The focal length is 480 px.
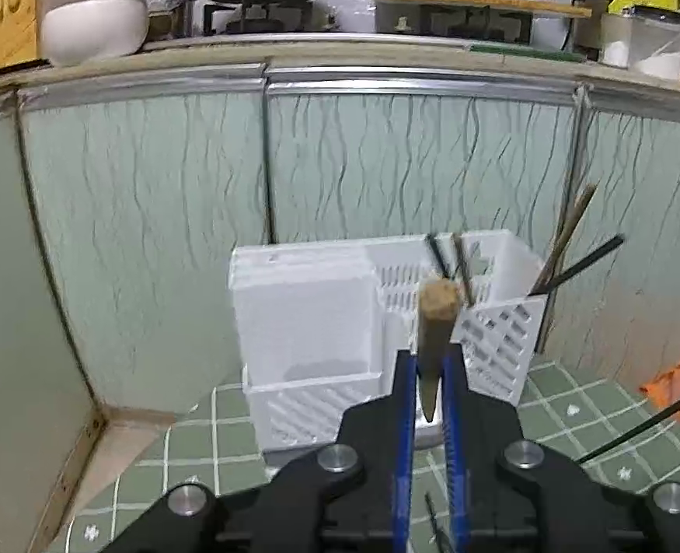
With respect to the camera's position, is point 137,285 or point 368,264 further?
point 137,285

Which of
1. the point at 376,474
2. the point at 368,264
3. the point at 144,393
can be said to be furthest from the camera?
the point at 144,393

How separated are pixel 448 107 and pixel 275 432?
47.6 centimetres

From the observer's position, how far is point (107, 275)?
779 mm

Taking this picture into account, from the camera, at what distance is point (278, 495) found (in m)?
0.070

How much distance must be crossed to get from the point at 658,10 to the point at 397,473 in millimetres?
820

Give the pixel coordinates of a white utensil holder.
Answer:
(378, 334)

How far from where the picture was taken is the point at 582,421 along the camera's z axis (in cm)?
43.3

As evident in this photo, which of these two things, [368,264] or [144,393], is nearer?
[368,264]

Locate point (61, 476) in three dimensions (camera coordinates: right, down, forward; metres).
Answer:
(-0.578, 0.399, 0.785)

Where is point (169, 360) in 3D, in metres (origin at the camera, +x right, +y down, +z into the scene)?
(-0.328, 0.160, 0.864)

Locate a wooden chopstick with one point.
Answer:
(436, 326)

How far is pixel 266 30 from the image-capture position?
831 mm

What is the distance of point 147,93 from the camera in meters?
0.625

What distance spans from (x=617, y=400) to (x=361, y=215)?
0.434 m

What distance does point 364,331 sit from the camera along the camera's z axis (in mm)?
351

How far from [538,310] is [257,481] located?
28.2 centimetres

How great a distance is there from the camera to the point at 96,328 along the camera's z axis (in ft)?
2.759

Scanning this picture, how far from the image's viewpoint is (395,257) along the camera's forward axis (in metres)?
0.401
